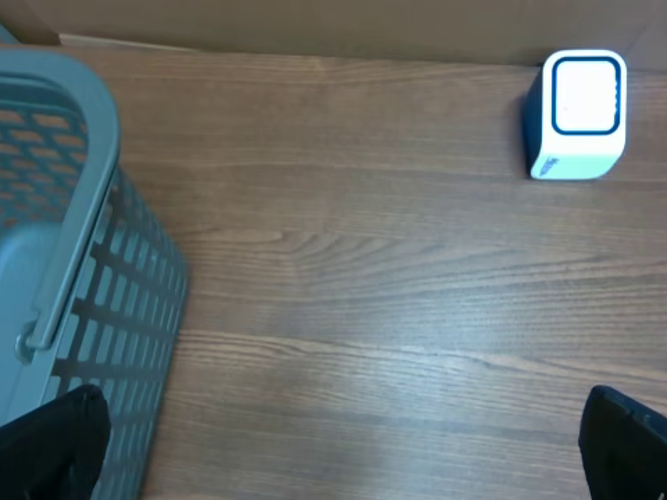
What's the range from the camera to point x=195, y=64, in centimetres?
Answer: I'd say 62.1 cm.
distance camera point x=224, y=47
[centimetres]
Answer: I'd estimate 63.7 cm.
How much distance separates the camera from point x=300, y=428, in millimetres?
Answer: 466 mm.
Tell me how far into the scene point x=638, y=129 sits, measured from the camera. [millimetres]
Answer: 553 mm from the camera.
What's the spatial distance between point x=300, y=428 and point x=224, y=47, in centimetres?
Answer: roughly 51.5 cm
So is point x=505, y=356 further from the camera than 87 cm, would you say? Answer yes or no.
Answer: no
